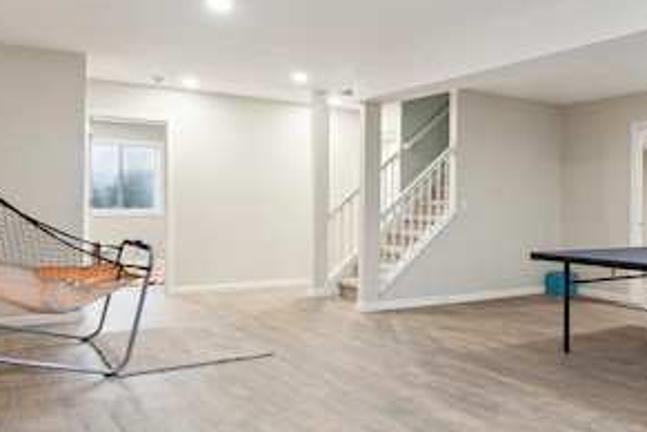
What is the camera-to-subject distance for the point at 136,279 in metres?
4.35

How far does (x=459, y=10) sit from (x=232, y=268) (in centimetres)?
516

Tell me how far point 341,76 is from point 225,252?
296cm

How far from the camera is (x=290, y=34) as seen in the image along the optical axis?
17.0 ft

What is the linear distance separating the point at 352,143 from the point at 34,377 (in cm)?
564

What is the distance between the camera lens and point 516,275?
24.6ft

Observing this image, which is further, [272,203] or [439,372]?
[272,203]

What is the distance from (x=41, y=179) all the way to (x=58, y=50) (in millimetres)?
1218

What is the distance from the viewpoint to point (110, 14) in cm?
493

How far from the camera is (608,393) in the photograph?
3.50 m

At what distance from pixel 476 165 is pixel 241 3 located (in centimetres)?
374

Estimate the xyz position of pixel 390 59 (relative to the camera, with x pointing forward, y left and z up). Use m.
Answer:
(5.87, -0.70, 1.54)

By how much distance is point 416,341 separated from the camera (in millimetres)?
5101

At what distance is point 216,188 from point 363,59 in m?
3.18

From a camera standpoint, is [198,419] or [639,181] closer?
[198,419]

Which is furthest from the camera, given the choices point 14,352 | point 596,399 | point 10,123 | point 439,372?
point 10,123

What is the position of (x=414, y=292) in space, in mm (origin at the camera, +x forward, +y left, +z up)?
(6883, -1104, -891)

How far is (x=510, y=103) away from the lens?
7383 mm

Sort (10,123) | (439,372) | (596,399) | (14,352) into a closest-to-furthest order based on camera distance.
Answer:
(596,399)
(439,372)
(14,352)
(10,123)

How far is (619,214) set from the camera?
696cm

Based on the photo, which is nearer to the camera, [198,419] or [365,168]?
[198,419]

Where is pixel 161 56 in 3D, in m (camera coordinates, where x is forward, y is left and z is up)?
(6.28, 1.48, 1.54)

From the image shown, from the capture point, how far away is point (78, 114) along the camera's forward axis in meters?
6.39
